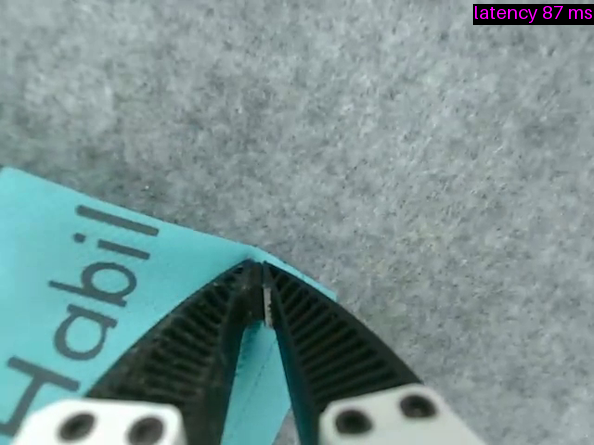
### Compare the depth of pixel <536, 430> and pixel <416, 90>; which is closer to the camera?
pixel <416, 90>

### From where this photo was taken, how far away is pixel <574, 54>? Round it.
5 inches

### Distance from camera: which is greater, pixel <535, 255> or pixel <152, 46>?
pixel <535, 255>

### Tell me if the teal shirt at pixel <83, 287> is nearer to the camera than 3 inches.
no

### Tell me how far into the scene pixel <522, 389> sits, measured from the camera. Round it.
6 inches

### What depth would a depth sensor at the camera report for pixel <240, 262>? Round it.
5 inches

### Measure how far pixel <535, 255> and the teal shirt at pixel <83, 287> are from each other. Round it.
6 inches

